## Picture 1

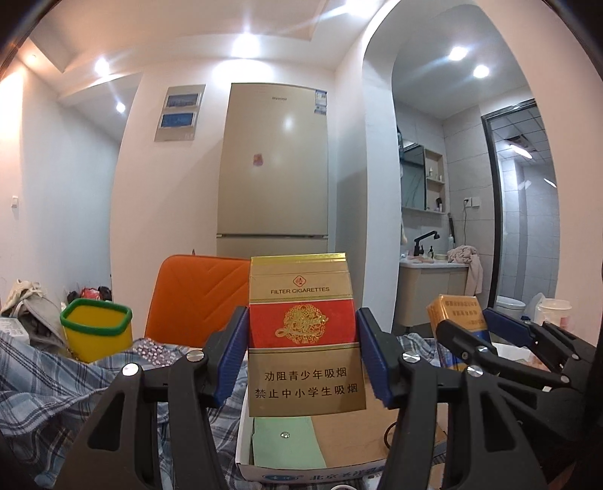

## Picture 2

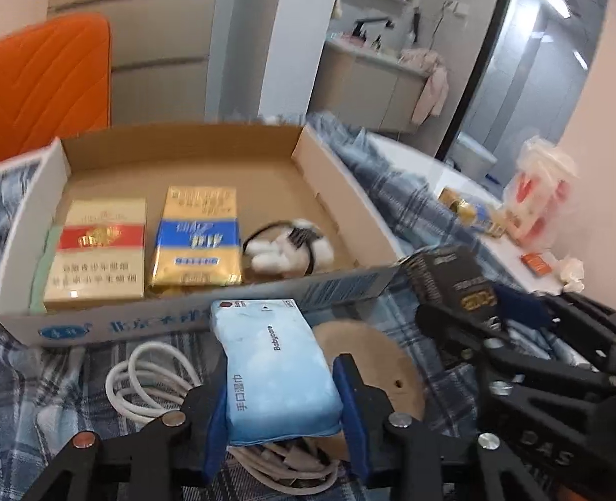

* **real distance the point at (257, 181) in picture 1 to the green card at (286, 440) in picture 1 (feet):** 3
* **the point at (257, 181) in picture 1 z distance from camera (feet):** 3
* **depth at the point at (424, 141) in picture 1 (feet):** 6
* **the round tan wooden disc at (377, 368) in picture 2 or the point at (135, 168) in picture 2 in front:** round tan wooden disc at (377, 368) in picture 2
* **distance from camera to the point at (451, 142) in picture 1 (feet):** 6
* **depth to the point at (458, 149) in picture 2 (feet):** 7
